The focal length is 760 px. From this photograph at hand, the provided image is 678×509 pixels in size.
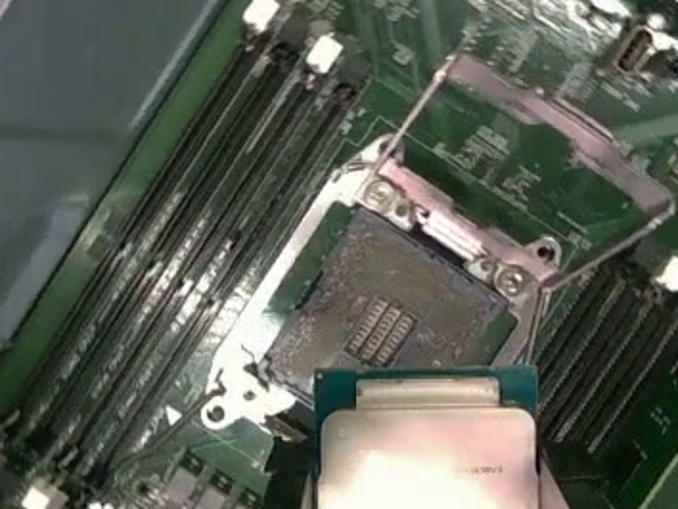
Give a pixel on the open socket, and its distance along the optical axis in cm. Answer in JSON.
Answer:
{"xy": [391, 307], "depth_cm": 22.7}

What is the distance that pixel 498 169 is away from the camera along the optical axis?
0.222m

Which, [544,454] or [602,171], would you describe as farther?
[602,171]

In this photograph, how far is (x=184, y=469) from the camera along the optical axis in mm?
233

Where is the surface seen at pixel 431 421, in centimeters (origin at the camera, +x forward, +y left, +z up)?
(14.6, -1.8, -3.1)

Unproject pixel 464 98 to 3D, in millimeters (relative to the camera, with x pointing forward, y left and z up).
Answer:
(220, -37, 46)

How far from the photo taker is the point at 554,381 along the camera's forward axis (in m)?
0.229

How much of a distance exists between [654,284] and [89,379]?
0.550 ft

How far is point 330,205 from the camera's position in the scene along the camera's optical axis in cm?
22.5

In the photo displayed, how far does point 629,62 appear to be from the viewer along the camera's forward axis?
20.5 centimetres

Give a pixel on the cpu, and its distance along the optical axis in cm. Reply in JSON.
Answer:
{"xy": [426, 500], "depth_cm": 14.6}

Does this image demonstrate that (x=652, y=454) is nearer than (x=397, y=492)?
No

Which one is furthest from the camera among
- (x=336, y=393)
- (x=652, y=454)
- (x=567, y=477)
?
(x=652, y=454)

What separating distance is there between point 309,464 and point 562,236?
0.119 meters

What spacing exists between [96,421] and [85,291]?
3.9 cm

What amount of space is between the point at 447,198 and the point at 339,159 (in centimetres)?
3.5

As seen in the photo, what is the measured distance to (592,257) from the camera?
22.4 centimetres

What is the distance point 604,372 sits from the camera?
227 mm

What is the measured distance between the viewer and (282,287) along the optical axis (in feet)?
0.750
